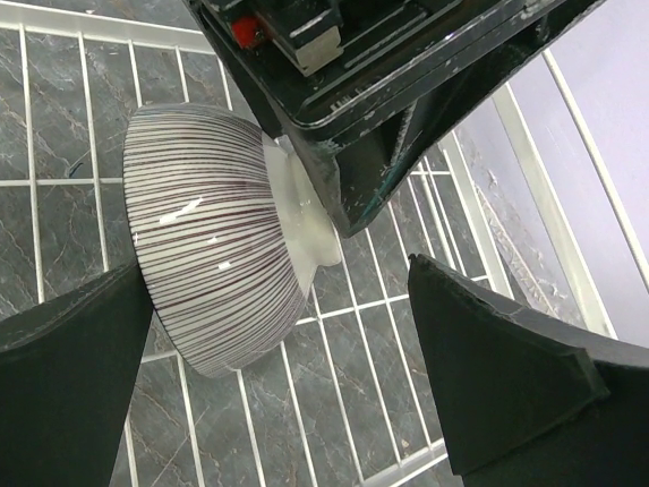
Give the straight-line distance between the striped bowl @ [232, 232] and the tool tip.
approx 0.03 meters
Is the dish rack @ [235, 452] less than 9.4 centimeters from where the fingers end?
No
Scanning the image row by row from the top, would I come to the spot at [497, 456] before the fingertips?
No
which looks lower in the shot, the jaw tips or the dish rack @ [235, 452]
The dish rack @ [235, 452]
